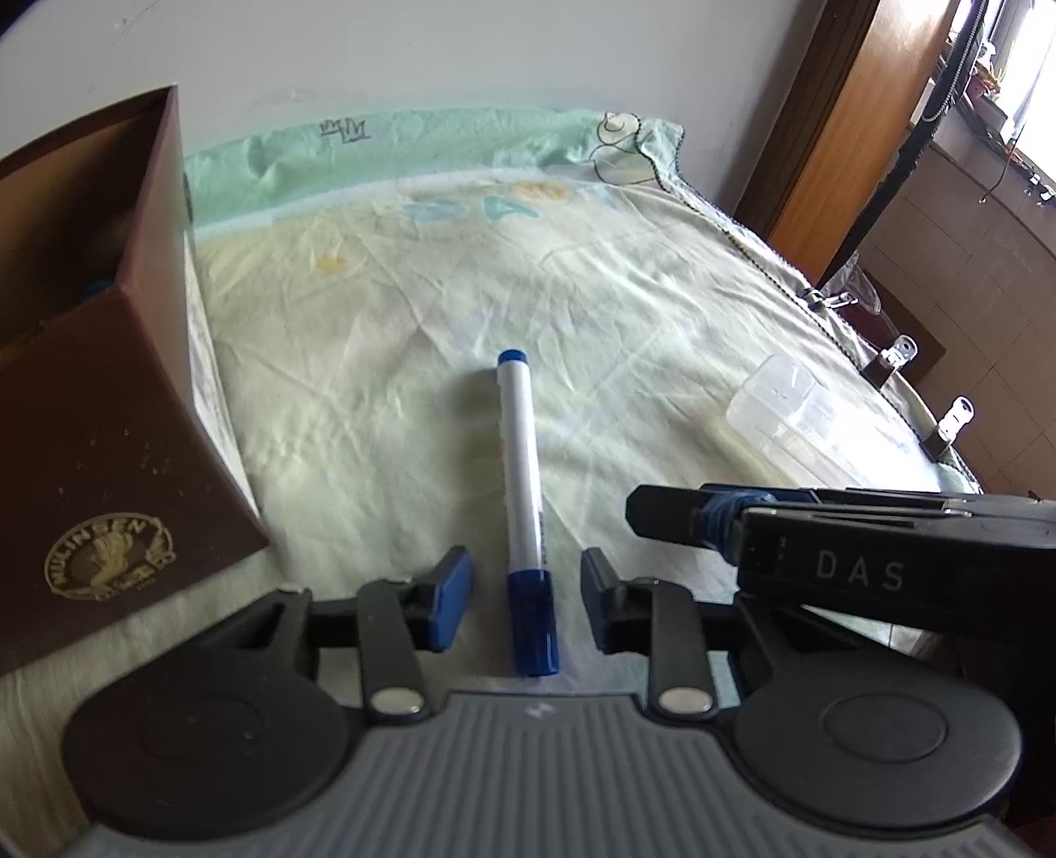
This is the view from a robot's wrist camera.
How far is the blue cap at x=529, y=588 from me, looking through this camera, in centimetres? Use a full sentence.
From the viewpoint of this photo, the blue cap at x=529, y=588 is 15.2 cm away.
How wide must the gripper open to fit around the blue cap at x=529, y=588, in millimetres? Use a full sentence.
The width of the blue cap at x=529, y=588 is 14 mm.
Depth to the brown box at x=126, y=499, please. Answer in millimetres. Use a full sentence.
Relative to the camera, the brown box at x=126, y=499 sits at a depth of 84 mm.
